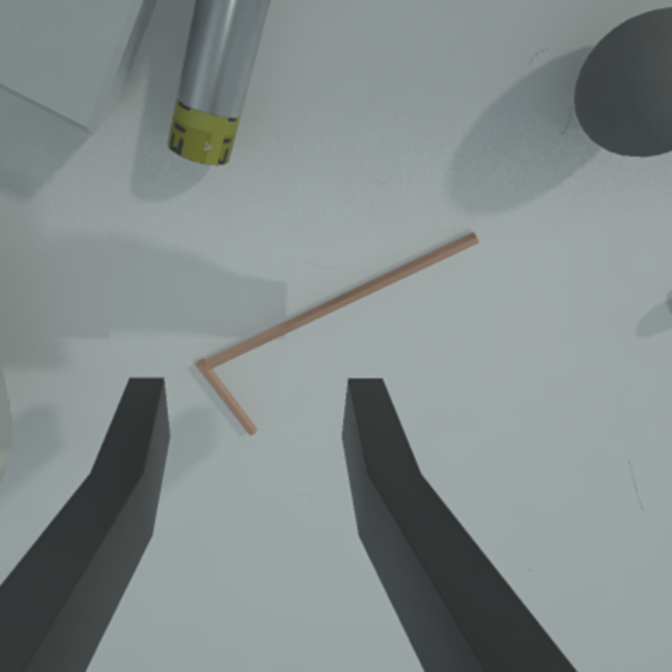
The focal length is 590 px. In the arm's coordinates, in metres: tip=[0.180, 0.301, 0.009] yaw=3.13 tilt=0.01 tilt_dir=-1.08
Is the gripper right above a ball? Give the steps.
Ball: pixel (646, 84)
Where the gripper would land: (256, 319)
Offset right in the image ≈ 0.071 m
Offset up in the image ≈ 0.066 m
Image right, in the arm's axes = (cos(yaw), sin(yaw)) = (cos(3.13), sin(3.13)) = (-1.000, 0.012)
Image up, in the arm's axes = (-sin(yaw), cos(yaw)) = (-0.012, -1.000)
Move = offset right × image right + offset up × image up = 0.071 × (-1.000, 0.012) + 0.066 × (-0.012, -1.000) = (-0.072, -0.065) m
Goal = tip + move = (0.180, 0.301) + (-0.072, -0.065) = (0.108, 0.236) m
Distance to move = √((-0.072)² + (-0.065)²) = 0.097 m
Lined up (within 0.02 m)? 0.097 ≥ 0.02, so no
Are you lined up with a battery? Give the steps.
Battery: pixel (216, 79)
Where the gripper would land: (256, 319)
Offset right in the image ≈ -0.009 m
Offset up in the image ≈ 0.065 m
Image right, in the arm's axes = (cos(yaw), sin(yaw)) = (cos(3.13), sin(3.13)) = (-1.000, 0.012)
Image up, in the arm's axes = (-sin(yaw), cos(yaw)) = (-0.012, -1.000)
Move = offset right × image right + offset up × image up = -0.009 × (-1.000, 0.012) + 0.065 × (-0.012, -1.000) = (0.008, -0.065) m
Goal = tip + move = (0.180, 0.301) + (0.008, -0.065) = (0.188, 0.236) m
Distance to move = √(0.008² + (-0.065)²) = 0.065 m
Lined up (within 0.02 m)? 0.065 ≥ 0.02, so no
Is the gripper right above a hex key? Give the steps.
Hex key: pixel (315, 315)
Where the gripper would land: (256, 319)
Offset right in the image ≈ 0.016 m
Offset up in the image ≈ 0.003 m
Image right, in the arm's axes = (cos(yaw), sin(yaw)) = (cos(3.13), sin(3.13)) = (-1.000, 0.012)
Image up, in the arm's axes = (-sin(yaw), cos(yaw)) = (-0.012, -1.000)
Move = offset right × image right + offset up × image up = 0.016 × (-1.000, 0.012) + 0.003 × (-0.012, -1.000) = (-0.016, -0.003) m
Goal = tip + move = (0.180, 0.301) + (-0.016, -0.003) = (0.164, 0.298) m
Distance to move = √((-0.016)² + (-0.003)²) = 0.016 m
Lined up (within 0.02 m)? 0.016 < 0.02, so yes
